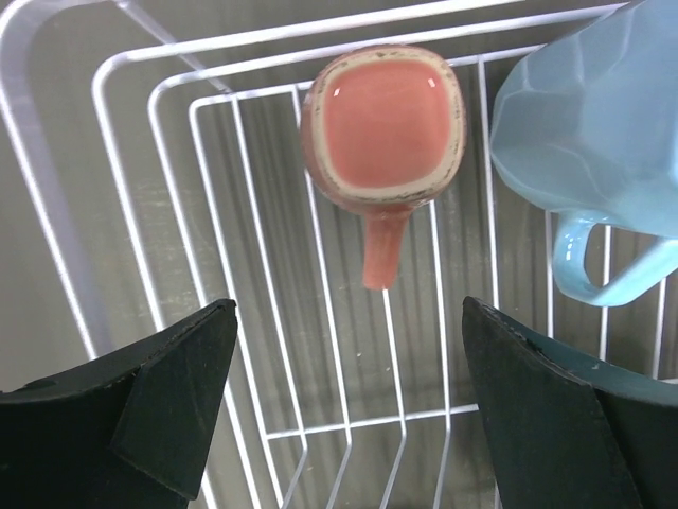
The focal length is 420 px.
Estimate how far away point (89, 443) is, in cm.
6.8
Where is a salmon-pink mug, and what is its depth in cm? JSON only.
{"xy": [385, 117], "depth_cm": 11.6}
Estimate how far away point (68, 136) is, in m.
0.22
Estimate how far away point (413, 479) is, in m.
0.28
